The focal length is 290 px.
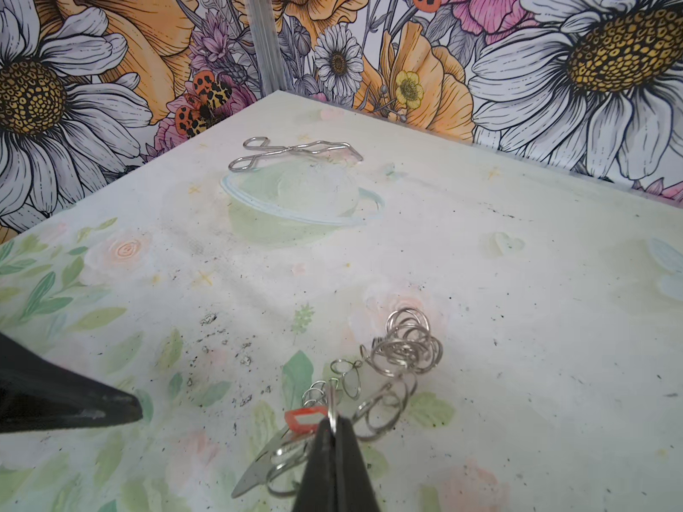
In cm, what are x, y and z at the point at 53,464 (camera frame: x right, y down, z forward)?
(-24.9, 16.8, 23.2)

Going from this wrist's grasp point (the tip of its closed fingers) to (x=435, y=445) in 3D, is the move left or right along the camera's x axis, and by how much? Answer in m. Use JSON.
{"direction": "right", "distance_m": 0.079}

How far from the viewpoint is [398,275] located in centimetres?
33.5

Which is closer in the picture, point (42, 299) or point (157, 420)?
point (157, 420)

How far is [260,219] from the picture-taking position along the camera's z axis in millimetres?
411

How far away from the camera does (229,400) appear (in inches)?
10.14

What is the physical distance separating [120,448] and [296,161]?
420 millimetres

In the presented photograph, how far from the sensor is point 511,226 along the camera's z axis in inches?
14.63

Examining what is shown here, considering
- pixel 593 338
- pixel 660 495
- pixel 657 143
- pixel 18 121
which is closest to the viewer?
pixel 660 495

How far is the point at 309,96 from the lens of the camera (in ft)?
2.354

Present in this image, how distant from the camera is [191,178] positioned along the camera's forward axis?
49.2 cm

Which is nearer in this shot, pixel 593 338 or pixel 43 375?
pixel 43 375

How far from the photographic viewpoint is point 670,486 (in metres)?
0.203

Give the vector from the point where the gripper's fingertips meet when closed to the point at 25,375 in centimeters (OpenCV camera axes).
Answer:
(-10.8, -1.6, 0.5)

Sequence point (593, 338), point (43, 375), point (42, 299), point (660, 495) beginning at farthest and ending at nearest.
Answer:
point (42, 299)
point (593, 338)
point (660, 495)
point (43, 375)

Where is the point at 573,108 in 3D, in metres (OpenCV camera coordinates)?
(0.323, -0.191, 0.419)

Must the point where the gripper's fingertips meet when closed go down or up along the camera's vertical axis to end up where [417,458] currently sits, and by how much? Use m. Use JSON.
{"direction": "down", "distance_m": 0.095}

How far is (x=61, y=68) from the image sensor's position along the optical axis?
1.448ft

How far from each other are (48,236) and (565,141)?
78.6 centimetres

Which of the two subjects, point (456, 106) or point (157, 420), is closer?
point (157, 420)

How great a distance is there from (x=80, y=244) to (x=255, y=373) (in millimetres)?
345

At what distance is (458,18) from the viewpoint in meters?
0.444

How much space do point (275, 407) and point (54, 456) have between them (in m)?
0.196

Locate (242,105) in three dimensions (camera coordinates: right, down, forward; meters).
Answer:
(-0.241, -0.338, 0.703)

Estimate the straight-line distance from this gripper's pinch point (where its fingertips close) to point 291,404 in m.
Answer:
0.179

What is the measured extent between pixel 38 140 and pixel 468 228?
0.658m

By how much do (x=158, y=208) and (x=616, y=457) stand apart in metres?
0.584
